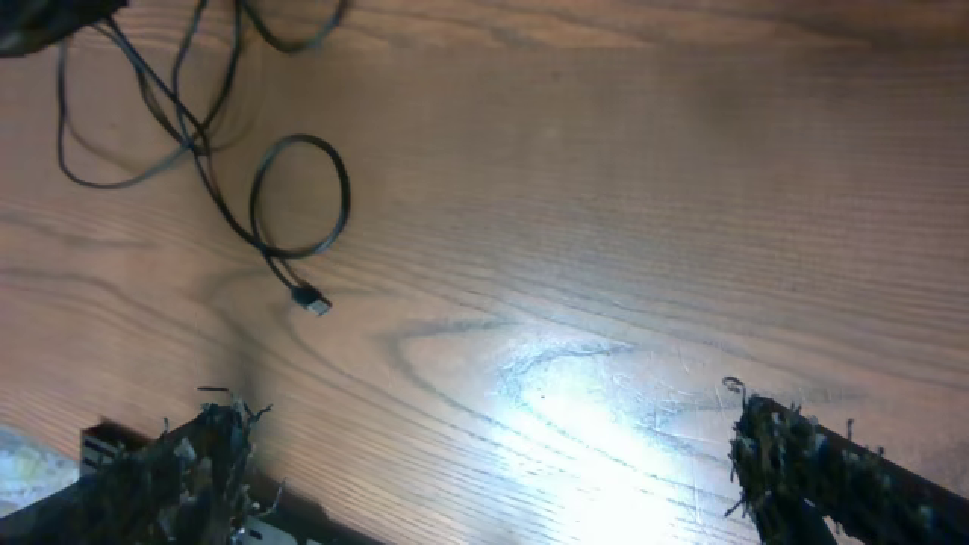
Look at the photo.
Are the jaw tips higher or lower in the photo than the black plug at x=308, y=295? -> Lower
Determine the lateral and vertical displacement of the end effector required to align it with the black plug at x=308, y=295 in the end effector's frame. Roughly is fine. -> Left by 14 cm, then down by 11 cm
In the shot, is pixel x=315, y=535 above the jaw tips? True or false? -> False
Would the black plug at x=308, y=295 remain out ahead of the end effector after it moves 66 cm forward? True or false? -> False
